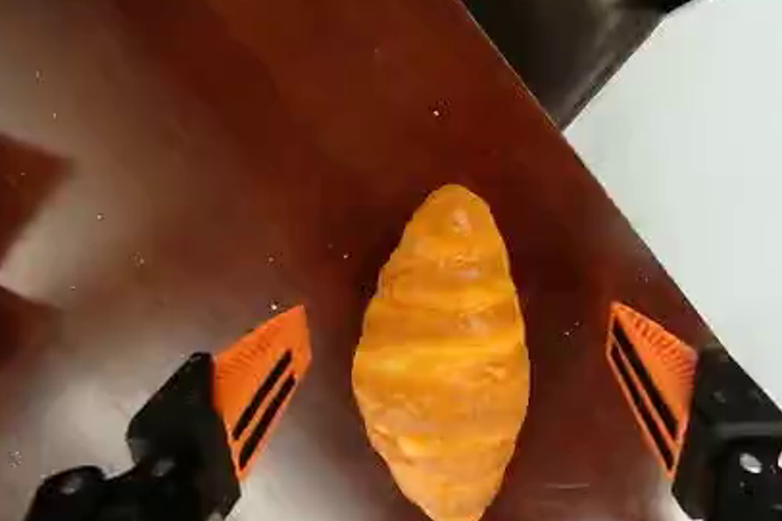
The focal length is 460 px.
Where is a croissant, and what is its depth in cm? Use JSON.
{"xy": [442, 364], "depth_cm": 15.5}
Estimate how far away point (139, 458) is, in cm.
10.5
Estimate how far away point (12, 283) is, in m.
0.203
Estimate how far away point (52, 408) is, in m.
0.217
